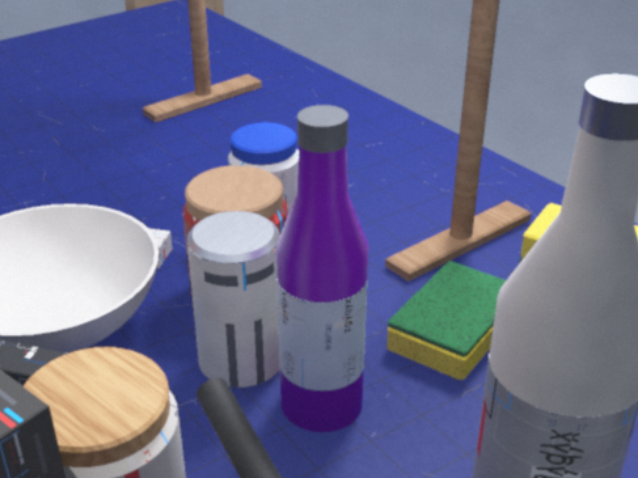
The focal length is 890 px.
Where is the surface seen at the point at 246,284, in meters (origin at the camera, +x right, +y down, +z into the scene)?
(-0.050, 0.032, 0.612)

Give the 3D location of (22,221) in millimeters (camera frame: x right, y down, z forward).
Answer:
(-264, -15, 773)

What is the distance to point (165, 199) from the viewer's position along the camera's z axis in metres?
0.91

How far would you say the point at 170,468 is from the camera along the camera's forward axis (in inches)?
18.69

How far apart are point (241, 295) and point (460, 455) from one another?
18.6 cm

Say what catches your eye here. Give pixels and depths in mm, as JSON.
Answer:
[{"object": "bottle", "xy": [567, 363], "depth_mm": 418}, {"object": "can", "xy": [236, 297], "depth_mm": 616}, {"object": "jar", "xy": [121, 466], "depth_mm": 446}, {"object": "sponge", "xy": [447, 321], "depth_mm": 691}]

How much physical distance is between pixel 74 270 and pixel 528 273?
472 millimetres

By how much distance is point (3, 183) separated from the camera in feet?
3.08

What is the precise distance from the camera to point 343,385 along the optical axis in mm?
610

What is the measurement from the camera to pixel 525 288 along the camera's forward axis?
0.43 meters

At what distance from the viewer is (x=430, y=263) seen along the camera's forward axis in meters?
0.79

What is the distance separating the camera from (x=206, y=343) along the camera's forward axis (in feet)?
2.13

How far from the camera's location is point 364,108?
1096 millimetres
